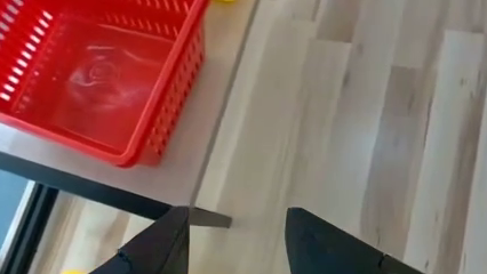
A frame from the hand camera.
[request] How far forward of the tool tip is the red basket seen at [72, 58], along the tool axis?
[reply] 19.6 cm more.
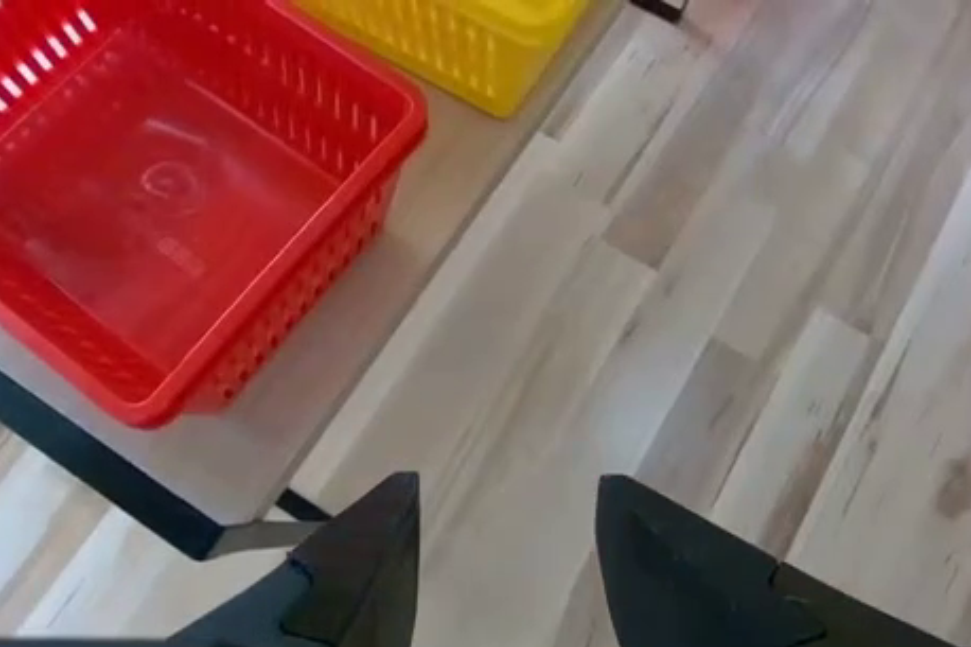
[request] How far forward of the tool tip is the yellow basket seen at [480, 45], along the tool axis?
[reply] 15.4 cm more.
